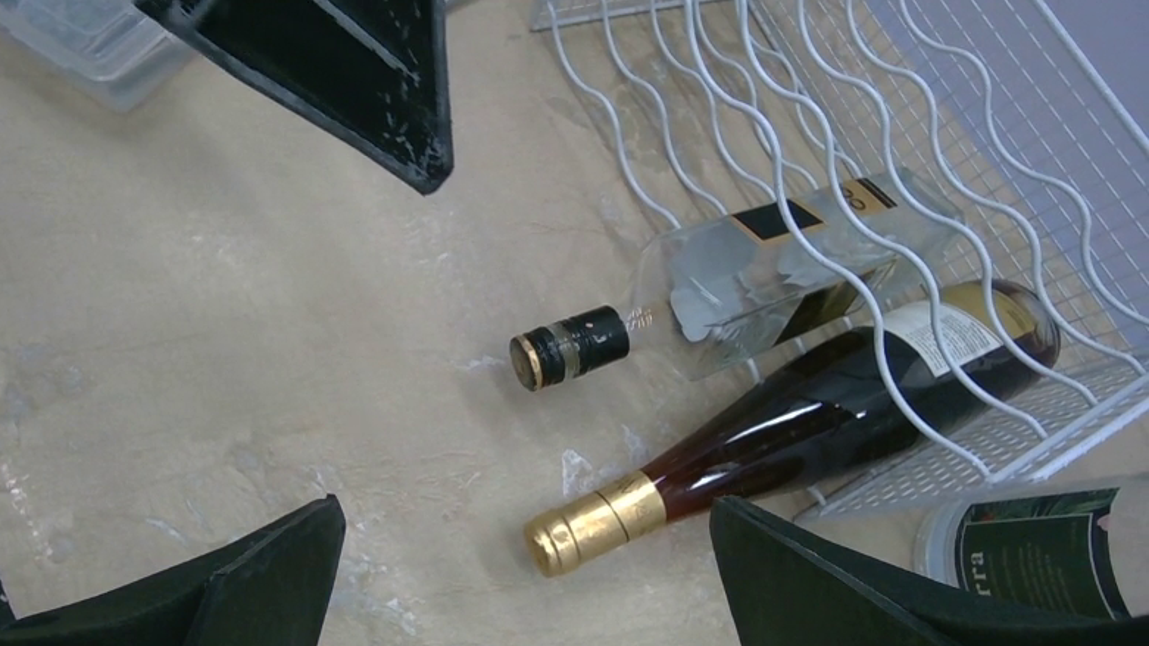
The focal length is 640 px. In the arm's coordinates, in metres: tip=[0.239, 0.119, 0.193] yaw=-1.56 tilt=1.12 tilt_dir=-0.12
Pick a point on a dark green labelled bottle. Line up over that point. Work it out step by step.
Dark green labelled bottle: pixel (1034, 558)
Where the gripper would land: (431, 557)
Error right in the image ≈ 0.284 m
Error up in the image ≈ -0.005 m
Image right, in the arm's axes = (cos(yaw), sin(yaw)) = (cos(-1.56), sin(-1.56)) = (0.011, -1.000)
Image up, in the arm's axes = (-sin(yaw), cos(yaw)) = (1.000, 0.011)
Move = error right × image right + error up × image up = 0.284 × (0.011, -1.000) + (-0.005) × (1.000, 0.011) = (-0.002, -0.284) m
Goal = tip + move = (0.239, 0.119) + (-0.002, -0.284) = (0.237, -0.165) m
Length of the move = √((-0.002)² + (-0.284)²) = 0.284 m
Lined up to begin with (within 0.02 m)? 0.284 ≥ 0.02, so no
